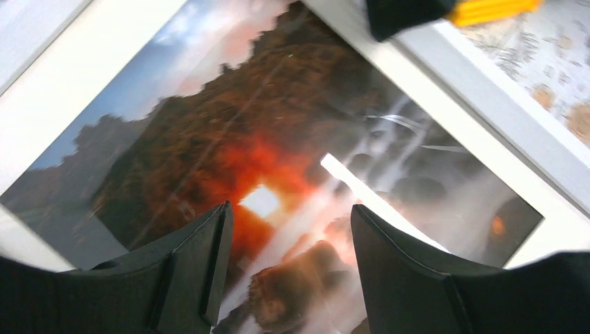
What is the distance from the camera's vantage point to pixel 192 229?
105 mm

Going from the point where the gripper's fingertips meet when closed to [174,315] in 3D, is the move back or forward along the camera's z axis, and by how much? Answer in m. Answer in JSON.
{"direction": "back", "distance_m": 0.070}

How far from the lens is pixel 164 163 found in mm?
216

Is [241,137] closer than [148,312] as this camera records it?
No

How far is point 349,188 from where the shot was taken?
220mm

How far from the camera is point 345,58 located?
0.222m

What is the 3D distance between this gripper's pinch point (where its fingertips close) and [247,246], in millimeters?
83

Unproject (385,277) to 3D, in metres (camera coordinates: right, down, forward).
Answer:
(0.028, 0.033, 0.093)

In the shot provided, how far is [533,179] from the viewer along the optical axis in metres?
0.226

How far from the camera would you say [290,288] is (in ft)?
0.710

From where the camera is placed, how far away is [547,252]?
225 millimetres

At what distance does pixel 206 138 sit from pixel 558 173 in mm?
266

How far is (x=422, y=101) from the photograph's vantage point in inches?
8.84

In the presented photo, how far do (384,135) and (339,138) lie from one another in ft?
0.112

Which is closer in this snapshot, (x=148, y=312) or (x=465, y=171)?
(x=148, y=312)

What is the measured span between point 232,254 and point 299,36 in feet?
0.548

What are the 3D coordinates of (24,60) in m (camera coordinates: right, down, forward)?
(-0.198, -0.080, 0.216)

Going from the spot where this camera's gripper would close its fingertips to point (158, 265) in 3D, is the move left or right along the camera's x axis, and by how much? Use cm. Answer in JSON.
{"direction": "left", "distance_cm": 3.1}

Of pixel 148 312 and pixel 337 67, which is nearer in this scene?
pixel 148 312

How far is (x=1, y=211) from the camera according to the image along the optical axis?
212mm

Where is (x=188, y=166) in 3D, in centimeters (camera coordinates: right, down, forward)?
(-7.8, -0.3, 21.6)

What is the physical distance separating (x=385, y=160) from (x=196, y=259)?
0.533 feet

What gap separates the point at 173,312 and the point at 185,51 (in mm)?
194

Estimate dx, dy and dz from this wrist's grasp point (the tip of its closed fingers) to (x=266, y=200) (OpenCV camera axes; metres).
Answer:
(-0.019, 0.003, 0.068)

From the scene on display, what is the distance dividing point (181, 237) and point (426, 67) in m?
0.212
